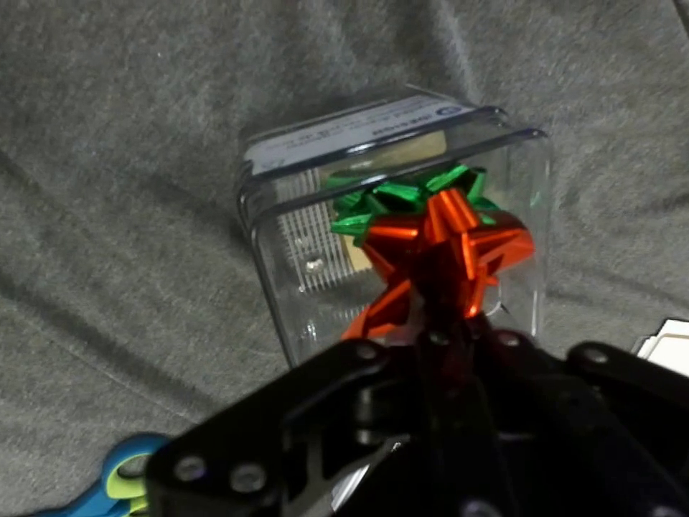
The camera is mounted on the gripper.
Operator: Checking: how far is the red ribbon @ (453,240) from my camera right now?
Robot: 15.4 cm, roughly.
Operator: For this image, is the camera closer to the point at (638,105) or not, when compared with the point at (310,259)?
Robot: No.
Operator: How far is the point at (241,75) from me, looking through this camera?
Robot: Approximately 22.8 cm.
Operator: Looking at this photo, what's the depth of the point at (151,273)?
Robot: 26.6 cm.
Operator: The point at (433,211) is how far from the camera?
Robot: Maybe 16.1 cm.
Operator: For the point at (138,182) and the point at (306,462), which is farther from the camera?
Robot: The point at (138,182) is further away.
